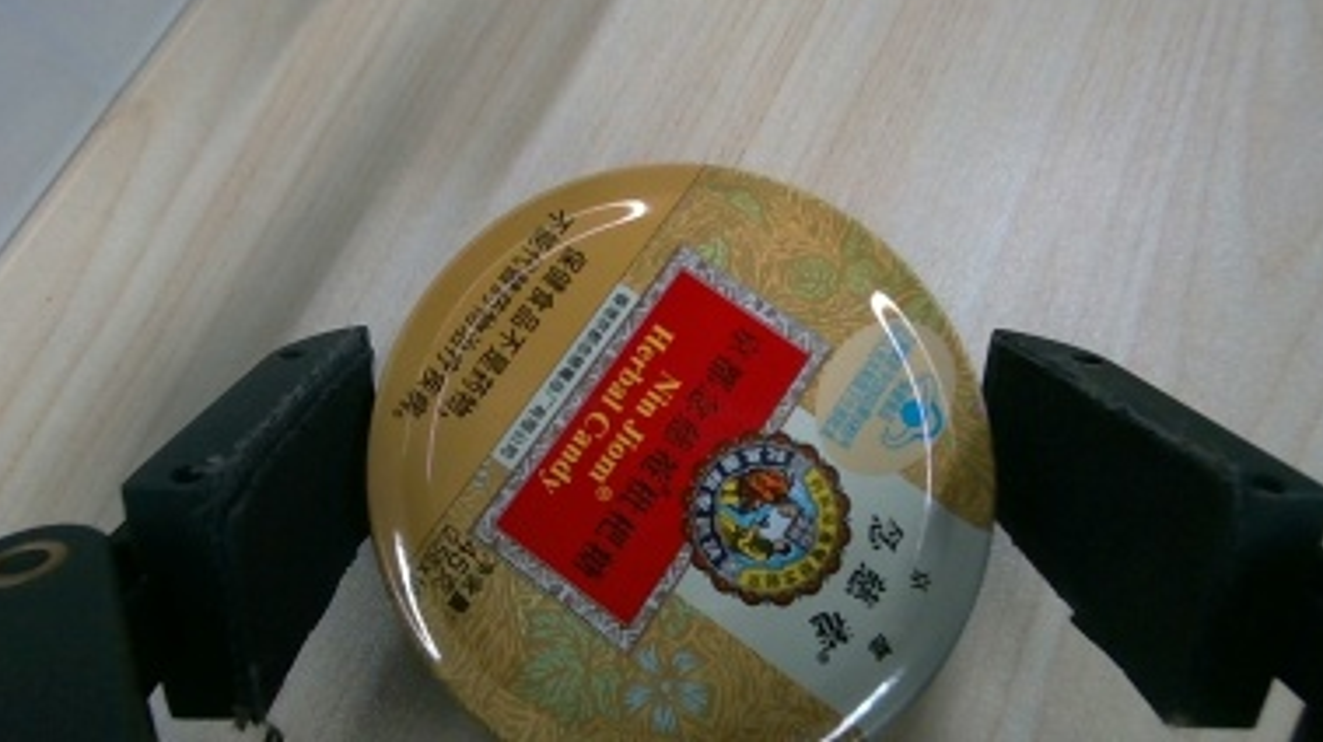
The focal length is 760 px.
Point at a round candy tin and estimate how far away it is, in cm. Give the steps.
Location: (684, 484)
Edge pixels: (372, 451), (988, 451)
Size in pixels = 988 - 372 = 616 px
Actual size ≈ 6.4 cm
Depth = focal length * actual size / size in pixels = 760 * 6.4 / 616 = 7.9 cm
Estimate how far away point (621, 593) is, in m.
0.081
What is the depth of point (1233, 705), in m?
0.064
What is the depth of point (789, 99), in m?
0.122
